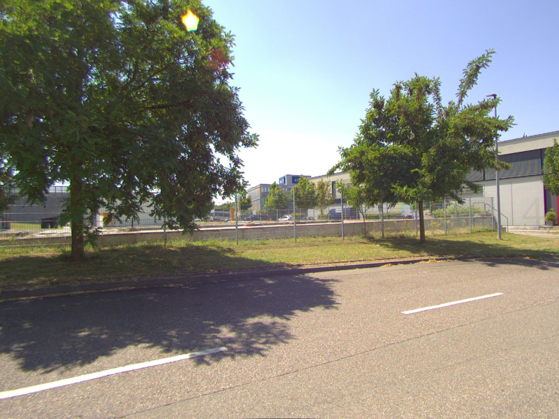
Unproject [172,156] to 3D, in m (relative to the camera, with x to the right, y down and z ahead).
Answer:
(-2.04, -0.96, 6.58)

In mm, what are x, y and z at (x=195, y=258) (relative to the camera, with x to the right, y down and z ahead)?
(-2376, 1331, 9772)

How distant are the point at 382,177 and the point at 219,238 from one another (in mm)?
7064

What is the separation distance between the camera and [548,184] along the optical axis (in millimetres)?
29625

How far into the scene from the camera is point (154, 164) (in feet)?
20.8

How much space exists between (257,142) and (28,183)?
4.82 metres

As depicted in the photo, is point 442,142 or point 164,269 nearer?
point 164,269

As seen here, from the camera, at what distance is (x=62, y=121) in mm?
5547

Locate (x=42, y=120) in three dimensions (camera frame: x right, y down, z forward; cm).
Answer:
(-396, -143, 579)

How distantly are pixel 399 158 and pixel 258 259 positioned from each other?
8495mm

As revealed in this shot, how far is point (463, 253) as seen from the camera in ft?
42.1

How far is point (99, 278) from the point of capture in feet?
23.0

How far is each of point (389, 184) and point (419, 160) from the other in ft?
7.16

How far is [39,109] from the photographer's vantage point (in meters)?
5.69

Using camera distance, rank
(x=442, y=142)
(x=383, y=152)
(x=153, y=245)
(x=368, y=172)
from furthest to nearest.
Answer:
(x=368, y=172)
(x=383, y=152)
(x=442, y=142)
(x=153, y=245)

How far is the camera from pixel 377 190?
13.4m

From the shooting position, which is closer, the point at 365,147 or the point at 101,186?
the point at 101,186

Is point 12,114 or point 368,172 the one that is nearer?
point 12,114

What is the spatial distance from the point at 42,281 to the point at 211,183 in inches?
171

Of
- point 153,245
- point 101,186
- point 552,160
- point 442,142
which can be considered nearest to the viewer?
point 101,186

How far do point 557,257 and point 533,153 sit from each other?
2880 cm

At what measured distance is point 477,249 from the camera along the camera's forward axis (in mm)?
13743

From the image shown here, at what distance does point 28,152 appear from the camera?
5499 millimetres
